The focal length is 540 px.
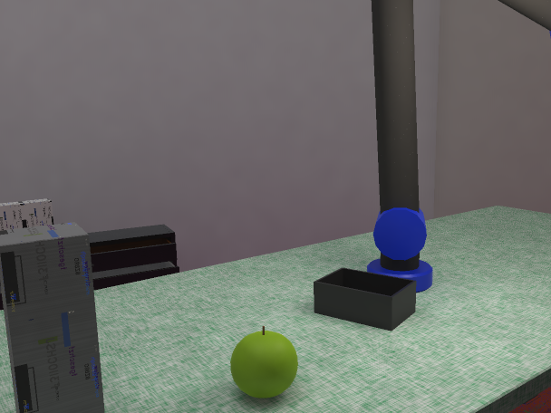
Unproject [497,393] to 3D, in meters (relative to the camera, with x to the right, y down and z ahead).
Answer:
(0.256, 0.215, 0.608)

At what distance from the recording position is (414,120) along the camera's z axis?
91.9 cm

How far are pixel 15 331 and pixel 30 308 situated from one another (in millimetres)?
23

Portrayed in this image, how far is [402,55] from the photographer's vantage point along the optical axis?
2.915 feet

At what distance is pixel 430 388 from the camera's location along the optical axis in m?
0.627

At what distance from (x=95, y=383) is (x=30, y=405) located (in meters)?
0.059

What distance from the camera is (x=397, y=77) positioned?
89.5 cm

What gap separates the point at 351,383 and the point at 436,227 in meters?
0.862

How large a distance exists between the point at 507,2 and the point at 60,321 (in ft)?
2.620

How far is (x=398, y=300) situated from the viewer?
0.797 m

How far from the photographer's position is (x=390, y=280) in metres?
0.871

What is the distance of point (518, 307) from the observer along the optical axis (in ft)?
2.815

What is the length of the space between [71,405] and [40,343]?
0.073 meters

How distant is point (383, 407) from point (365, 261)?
56.3 cm

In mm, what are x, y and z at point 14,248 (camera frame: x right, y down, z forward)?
(-231, 38, 504)

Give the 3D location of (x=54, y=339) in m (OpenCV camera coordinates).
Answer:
(-0.208, 0.126, 0.533)

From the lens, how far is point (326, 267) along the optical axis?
3.627ft

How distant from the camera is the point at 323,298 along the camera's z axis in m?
0.854
